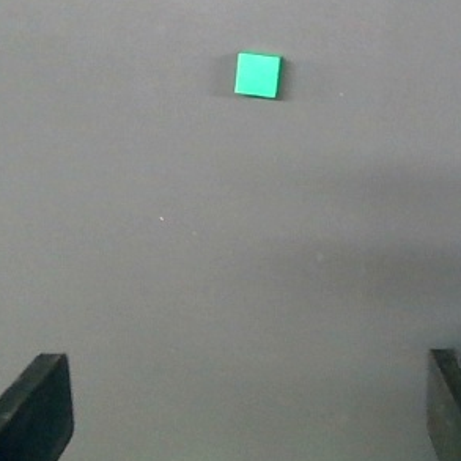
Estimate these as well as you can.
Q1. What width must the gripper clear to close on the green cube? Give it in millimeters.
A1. Approx. 40 mm.

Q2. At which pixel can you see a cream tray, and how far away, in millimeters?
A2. No cream tray in this image.

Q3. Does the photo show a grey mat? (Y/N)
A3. Y.

